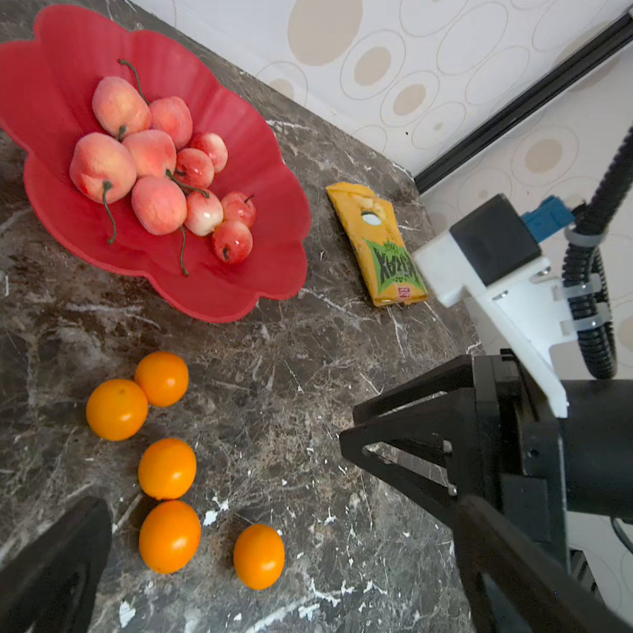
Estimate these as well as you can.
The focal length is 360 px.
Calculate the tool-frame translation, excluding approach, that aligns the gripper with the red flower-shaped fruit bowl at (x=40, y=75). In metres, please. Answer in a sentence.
The in-plane displacement from the gripper axis to the red flower-shaped fruit bowl at (x=40, y=75) amounts to 0.157m to the left and 0.115m up.

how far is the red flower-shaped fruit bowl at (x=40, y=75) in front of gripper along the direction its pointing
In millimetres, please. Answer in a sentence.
To be level with the red flower-shaped fruit bowl at (x=40, y=75), the gripper must still advance 213mm.

